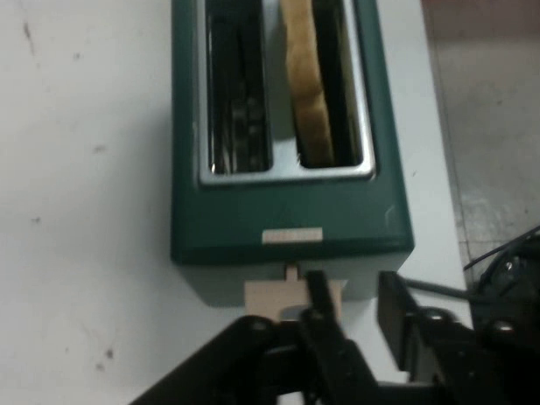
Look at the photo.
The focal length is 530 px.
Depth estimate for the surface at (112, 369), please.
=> 40.6 centimetres
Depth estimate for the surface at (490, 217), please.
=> 103.5 centimetres
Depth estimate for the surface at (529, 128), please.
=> 109.3 centimetres
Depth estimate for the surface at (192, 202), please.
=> 26.9 centimetres
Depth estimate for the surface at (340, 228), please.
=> 26.1 centimetres
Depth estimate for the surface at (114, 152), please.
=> 46.5 centimetres
